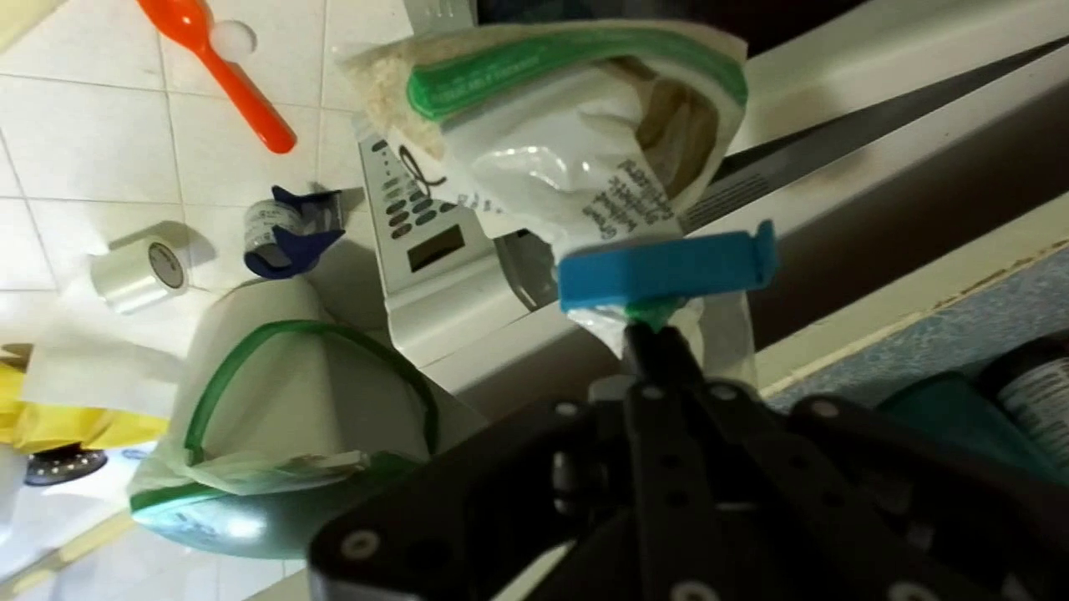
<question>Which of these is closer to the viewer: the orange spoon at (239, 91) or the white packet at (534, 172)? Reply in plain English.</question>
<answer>The white packet is closer.</answer>
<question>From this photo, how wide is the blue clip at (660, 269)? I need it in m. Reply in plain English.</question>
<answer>I'd put it at 0.015 metres.</answer>
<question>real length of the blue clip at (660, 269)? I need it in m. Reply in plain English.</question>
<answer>Estimated 0.054 metres.</answer>
